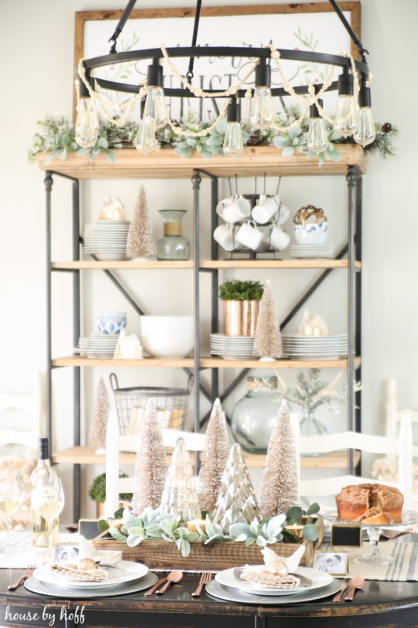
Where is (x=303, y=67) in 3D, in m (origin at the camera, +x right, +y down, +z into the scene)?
(0.39, -1.02, 3.35)

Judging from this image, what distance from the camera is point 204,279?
3.47 metres

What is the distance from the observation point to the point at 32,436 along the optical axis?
11.1ft

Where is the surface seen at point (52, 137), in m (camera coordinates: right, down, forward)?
(-0.61, -0.69, 3.14)

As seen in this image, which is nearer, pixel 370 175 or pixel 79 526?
pixel 79 526

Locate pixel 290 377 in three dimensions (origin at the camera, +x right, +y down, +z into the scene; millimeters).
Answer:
(348, 273, 3443)

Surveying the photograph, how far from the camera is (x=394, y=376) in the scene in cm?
338

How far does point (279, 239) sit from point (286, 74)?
2.36 feet

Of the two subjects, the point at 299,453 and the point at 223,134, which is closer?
the point at 299,453

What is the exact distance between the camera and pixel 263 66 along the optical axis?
152 cm

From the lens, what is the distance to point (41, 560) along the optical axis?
1.81 meters

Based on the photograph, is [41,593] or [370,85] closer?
[41,593]

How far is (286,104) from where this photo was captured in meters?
3.36

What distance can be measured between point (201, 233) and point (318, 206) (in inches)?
20.1

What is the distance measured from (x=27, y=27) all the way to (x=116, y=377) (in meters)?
1.60

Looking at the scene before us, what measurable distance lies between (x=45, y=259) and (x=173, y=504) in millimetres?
2080

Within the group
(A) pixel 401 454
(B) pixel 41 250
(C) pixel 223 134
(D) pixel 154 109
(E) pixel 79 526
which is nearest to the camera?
(D) pixel 154 109

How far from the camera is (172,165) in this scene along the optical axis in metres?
3.12

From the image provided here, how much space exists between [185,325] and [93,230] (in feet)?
1.77

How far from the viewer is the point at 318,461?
311 cm

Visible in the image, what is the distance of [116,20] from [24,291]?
1.25 m

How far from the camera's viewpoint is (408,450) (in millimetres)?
2311

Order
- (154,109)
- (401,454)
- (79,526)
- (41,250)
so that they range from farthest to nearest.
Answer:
1. (41,250)
2. (401,454)
3. (79,526)
4. (154,109)
